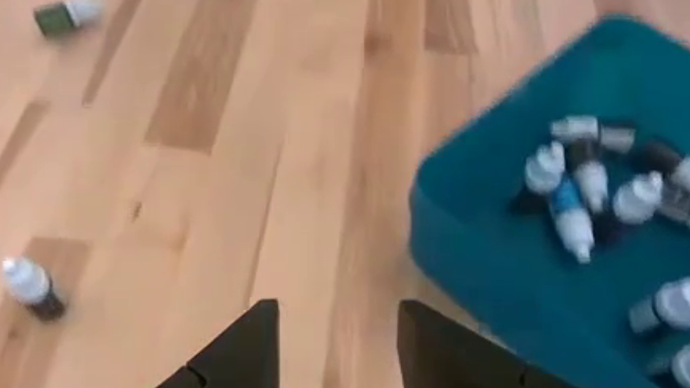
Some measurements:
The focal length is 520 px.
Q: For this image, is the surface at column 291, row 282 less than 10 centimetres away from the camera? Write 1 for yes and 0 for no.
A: 0
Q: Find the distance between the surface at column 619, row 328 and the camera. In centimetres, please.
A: 28.2 centimetres
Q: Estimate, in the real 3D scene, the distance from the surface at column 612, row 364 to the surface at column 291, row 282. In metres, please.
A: 0.153 metres
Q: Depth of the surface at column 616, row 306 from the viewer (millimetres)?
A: 290 millimetres
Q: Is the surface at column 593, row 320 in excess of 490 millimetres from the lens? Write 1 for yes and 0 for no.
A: 0
